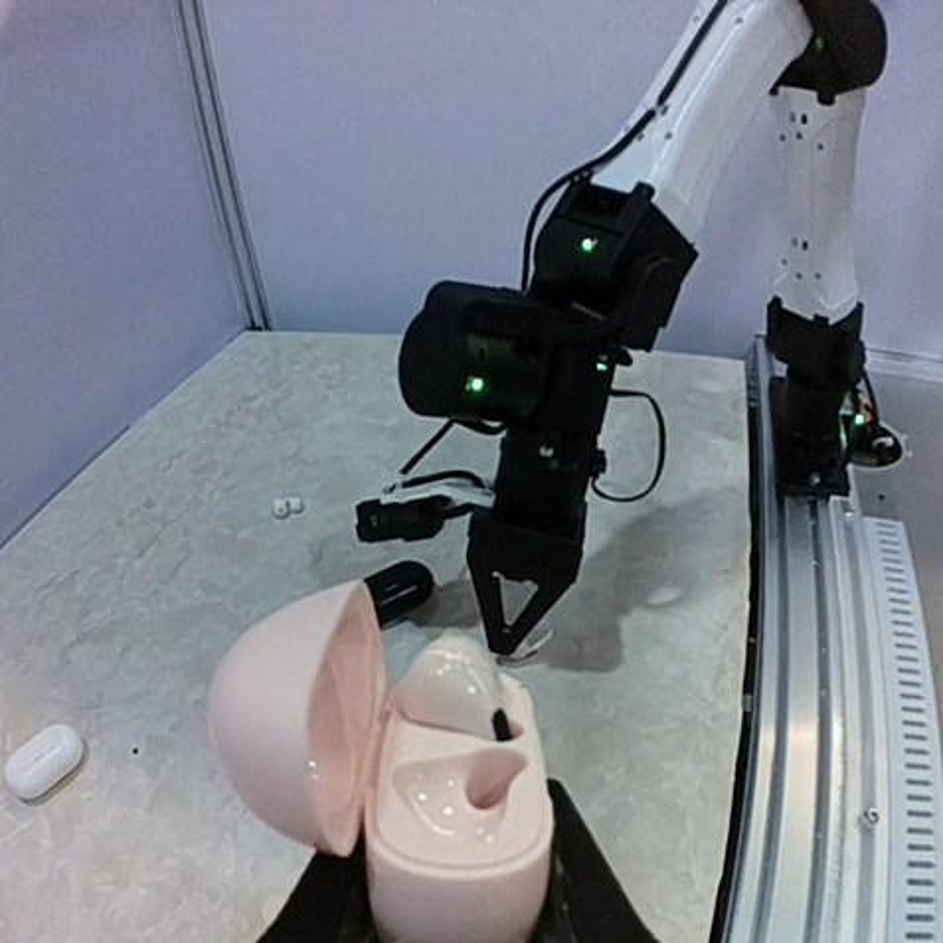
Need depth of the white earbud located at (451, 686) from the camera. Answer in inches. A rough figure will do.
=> roughly 3 inches
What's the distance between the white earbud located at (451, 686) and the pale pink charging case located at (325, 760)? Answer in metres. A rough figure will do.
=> roughly 0.02 metres
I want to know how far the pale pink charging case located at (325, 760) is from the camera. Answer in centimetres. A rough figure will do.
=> roughly 7 centimetres
